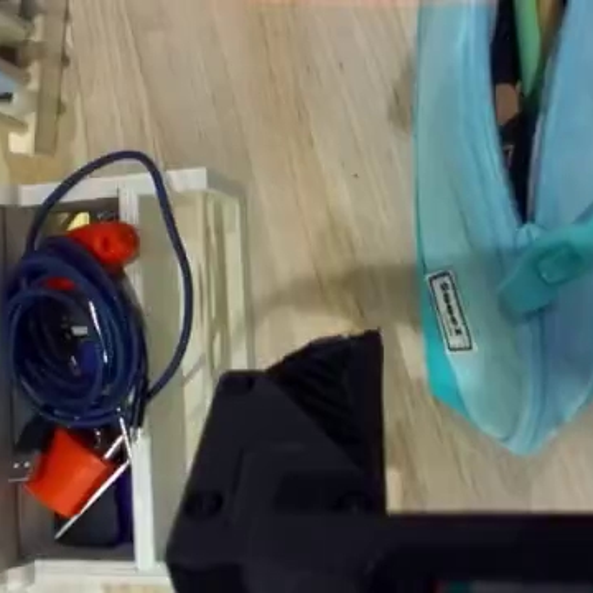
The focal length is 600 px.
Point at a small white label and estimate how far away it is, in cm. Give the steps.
Pixel: (453, 328)
Endpoints: (440, 273), (460, 351)
Size in pixels = √((460 − 440)² + (351 − 273)²) = 81 px
Actual size ≈ 3.2 cm
Depth = focal length × actual size ÷ size in pixels = 600 × 3.2 ÷ 81 = 23.7 cm
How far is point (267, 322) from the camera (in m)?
0.300
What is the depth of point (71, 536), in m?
0.284
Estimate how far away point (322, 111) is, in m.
0.296
